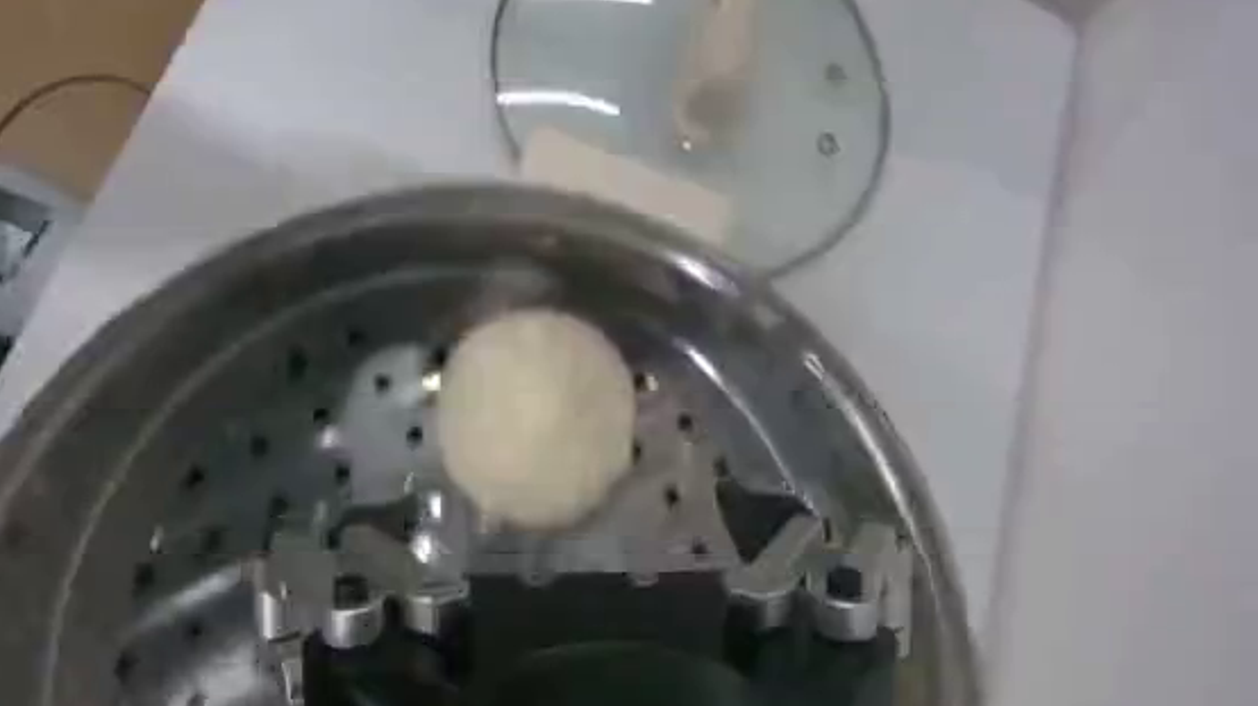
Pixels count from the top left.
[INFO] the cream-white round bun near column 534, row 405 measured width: 6.8 cm
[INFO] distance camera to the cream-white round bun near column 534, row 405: 24.2 cm
